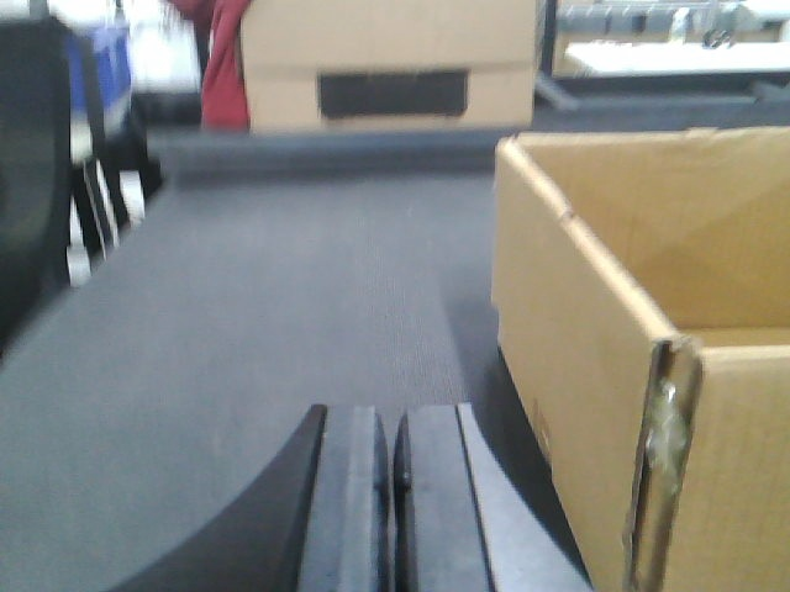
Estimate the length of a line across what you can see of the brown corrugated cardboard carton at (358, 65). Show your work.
Physical size ≈ 44.9 cm
Edge pixels: (245, 65), (533, 65)
Size in pixels = 533 - 245 = 288 px
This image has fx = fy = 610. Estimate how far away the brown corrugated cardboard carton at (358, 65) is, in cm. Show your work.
Distance = focal length * physical size / size in pixels = 610 * 44.9 / 288 = 95.1 cm
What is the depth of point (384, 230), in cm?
80.4
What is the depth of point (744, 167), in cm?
51.2
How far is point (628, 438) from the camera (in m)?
0.261
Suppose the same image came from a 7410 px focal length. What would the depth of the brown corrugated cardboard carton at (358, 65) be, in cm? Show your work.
Distance = focal length * physical size / size in pixels = 7410 * 44.9 / 288 = 1155.2 cm
